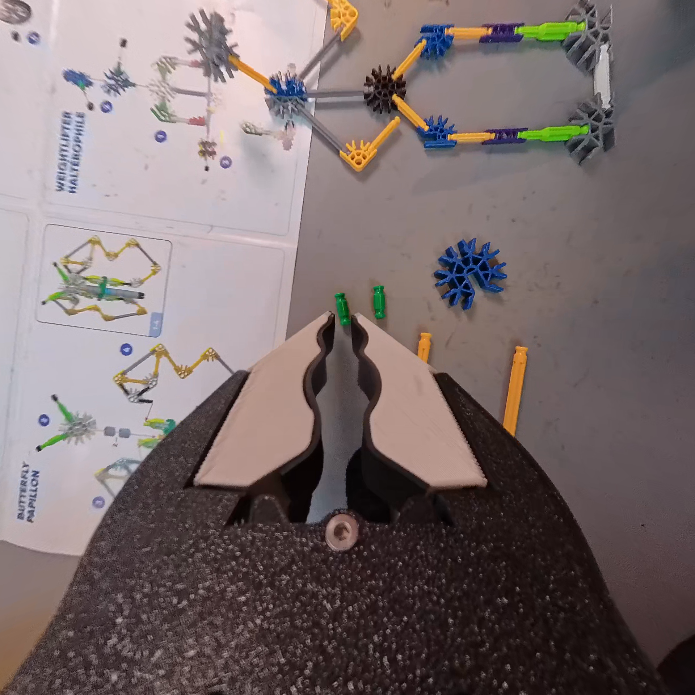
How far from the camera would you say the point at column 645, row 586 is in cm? 16.6 centimeters
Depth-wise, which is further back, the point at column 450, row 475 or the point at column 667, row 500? The point at column 667, row 500
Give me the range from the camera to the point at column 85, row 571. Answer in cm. 5.0 centimeters
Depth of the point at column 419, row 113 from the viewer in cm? 16.2 centimeters
